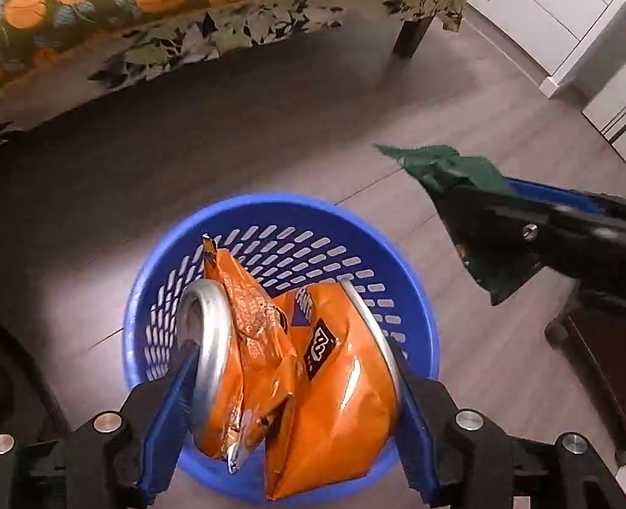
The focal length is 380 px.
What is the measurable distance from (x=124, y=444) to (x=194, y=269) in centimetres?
29.4

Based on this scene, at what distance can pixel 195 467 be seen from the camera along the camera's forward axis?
213 mm

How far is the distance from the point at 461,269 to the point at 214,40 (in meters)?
0.590

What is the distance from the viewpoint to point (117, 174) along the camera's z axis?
56.4cm

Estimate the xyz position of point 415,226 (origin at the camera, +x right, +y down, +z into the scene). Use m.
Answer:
(0.195, -0.053, 0.699)

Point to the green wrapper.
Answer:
(441, 163)

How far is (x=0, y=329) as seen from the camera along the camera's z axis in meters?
0.397

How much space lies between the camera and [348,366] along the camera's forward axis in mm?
92

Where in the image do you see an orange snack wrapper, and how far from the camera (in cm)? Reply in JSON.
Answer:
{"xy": [321, 401], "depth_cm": 9.0}

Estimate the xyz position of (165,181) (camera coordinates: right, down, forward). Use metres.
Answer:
(-0.243, -0.121, 0.586)

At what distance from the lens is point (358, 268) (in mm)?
374

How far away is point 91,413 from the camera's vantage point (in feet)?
1.352

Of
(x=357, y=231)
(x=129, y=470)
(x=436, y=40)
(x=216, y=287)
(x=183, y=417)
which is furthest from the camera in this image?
(x=436, y=40)

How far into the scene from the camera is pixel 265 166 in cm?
65.4

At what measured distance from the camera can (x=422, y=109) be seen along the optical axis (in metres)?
0.879

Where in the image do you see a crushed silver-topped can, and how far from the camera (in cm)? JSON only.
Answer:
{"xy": [208, 343], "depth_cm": 9.8}

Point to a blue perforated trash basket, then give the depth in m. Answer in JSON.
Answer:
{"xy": [292, 239], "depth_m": 0.376}

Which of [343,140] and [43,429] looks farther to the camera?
[343,140]

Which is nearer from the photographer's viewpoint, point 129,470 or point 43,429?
point 129,470

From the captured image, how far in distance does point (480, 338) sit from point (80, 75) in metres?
0.762

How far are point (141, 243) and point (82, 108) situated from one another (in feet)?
1.101
